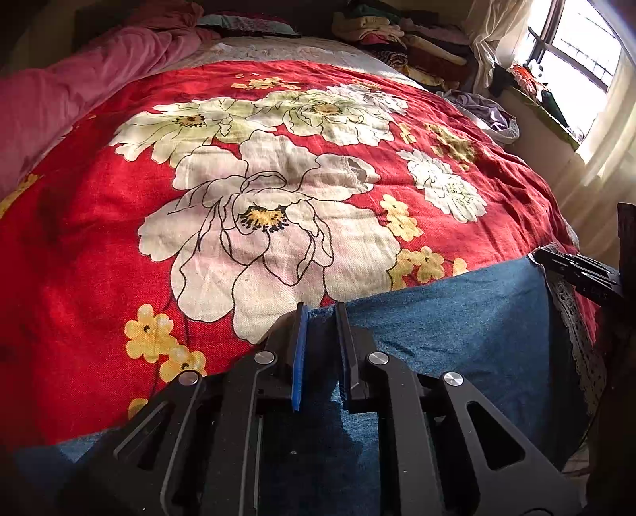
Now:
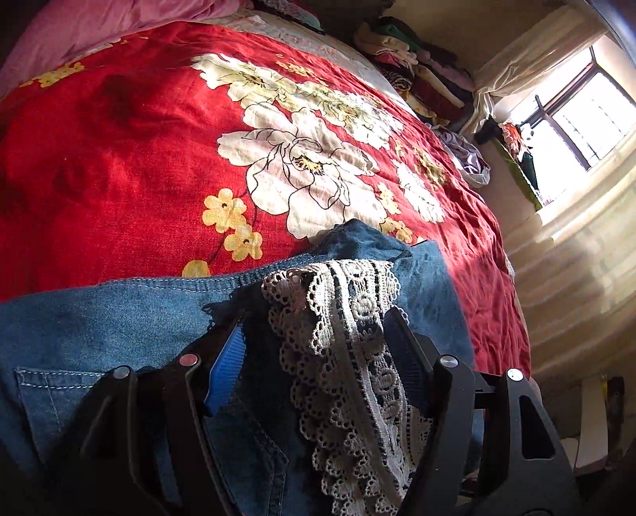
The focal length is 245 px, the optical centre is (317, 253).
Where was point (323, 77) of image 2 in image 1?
[295, 80]
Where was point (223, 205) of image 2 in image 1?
[146, 329]
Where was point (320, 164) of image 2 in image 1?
[281, 208]
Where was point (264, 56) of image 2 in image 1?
[220, 84]
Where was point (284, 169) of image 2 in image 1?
[222, 242]
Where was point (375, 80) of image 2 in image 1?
[365, 64]
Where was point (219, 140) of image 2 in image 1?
[140, 230]
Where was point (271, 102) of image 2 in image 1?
[209, 143]
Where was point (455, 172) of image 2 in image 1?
[484, 138]
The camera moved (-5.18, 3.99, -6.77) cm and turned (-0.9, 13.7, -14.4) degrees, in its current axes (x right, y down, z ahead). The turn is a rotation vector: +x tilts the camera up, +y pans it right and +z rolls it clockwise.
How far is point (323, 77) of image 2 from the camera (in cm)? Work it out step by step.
Match in image 1: (295, 80)
Lens distortion: too large to triangulate
Estimated depth: about 38.6 cm
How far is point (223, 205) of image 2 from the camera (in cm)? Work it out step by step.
Match in image 1: (146, 329)
Lens distortion: too large to triangulate
Estimated depth: about 13.9 cm
